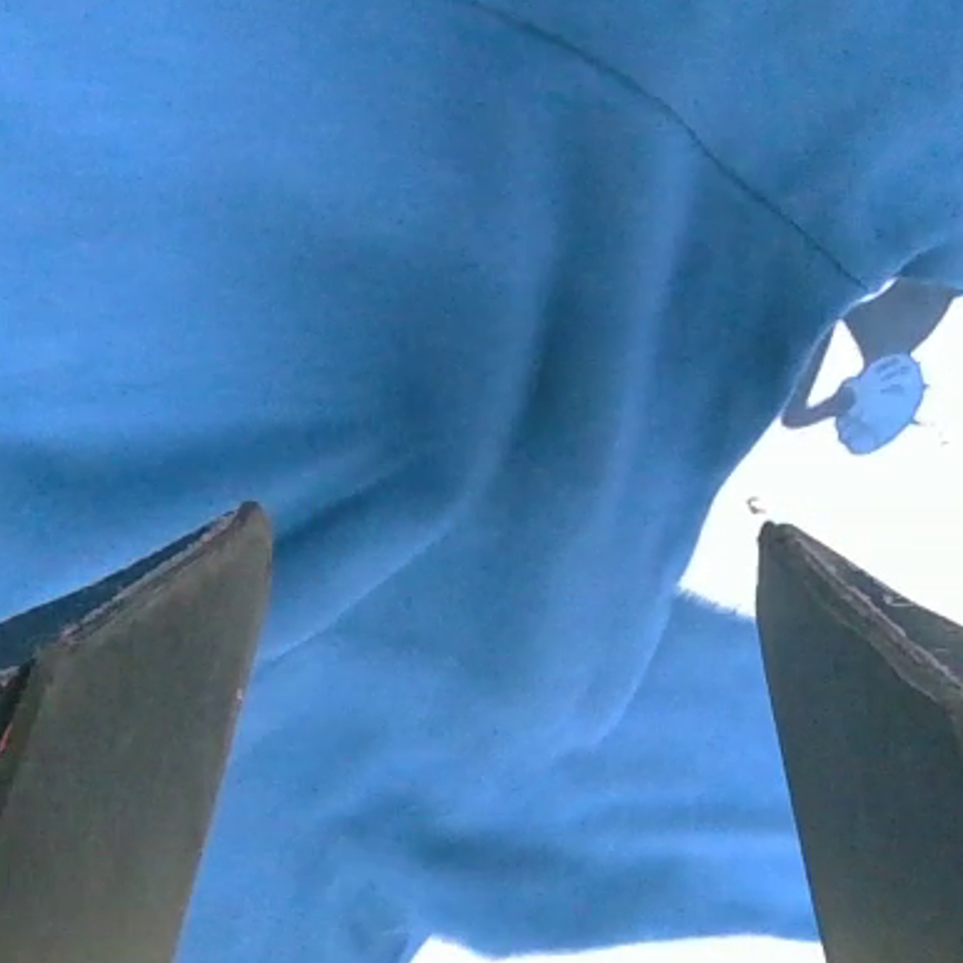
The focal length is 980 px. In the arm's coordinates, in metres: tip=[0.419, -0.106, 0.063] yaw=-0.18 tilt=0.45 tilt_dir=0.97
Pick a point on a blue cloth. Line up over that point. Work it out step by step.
Blue cloth: at (415, 180)
Spot straight below the gripper: (474, 411)
Gap right in the picture: about -0.009 m
Gap up in the picture: about 0.045 m
Picture right, in the arm's axes = (cos(yaw), sin(yaw)) = (cos(-0.18), sin(-0.18)) = (0.984, -0.179)
Picture up, in the arm's axes = (-sin(yaw), cos(yaw)) = (0.179, 0.984)
Move = gap right * picture right + gap up * picture up = -0.009 * (0.984, -0.179) + 0.045 * (0.179, 0.984) = (-0.001, 0.046) m
Target = tip + move = (0.419, -0.106) + (-0.001, 0.046) = (0.418, -0.060) m
Length of the move = sqrt((-0.001)^2 + 0.046^2) = 0.046 m
Lined up before moving (within 0.02 m)? 0.046 >= 0.02, so no
